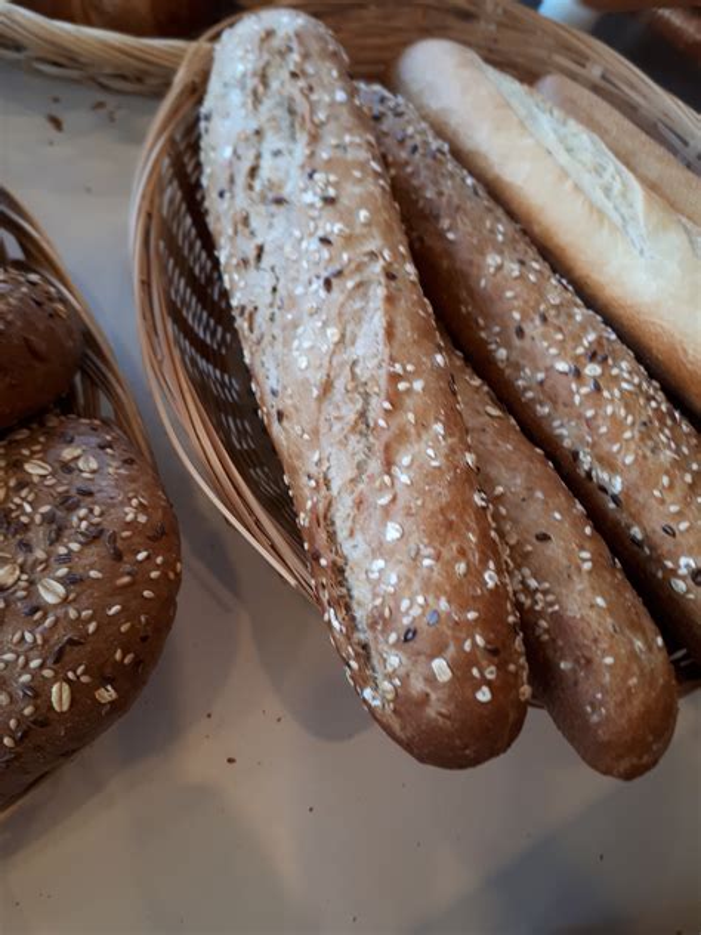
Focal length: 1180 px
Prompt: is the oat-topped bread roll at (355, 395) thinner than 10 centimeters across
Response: yes

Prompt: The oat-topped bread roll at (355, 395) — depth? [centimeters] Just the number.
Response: 40.7

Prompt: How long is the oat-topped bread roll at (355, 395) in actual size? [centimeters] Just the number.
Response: 27.0

